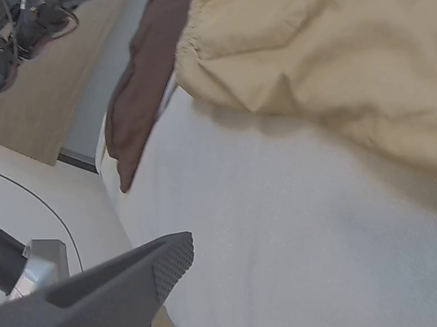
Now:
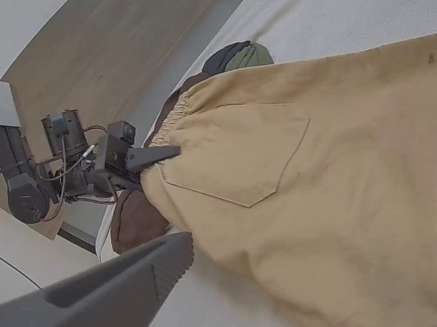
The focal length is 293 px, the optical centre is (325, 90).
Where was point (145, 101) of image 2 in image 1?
[129, 12]
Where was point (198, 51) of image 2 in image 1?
out of view
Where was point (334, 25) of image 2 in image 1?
out of view
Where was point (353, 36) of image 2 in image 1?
out of view
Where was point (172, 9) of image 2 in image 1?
out of view
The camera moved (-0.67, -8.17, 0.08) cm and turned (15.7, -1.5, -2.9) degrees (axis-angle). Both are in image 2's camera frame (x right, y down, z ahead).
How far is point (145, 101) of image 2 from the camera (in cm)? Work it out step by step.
Match in image 1: (129, 12)
Lens distortion: too large to triangulate
Depth ~ 90.3 cm
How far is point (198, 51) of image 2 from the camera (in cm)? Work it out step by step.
Match in image 1: out of view, so can't triangulate
Depth ~ 106.2 cm
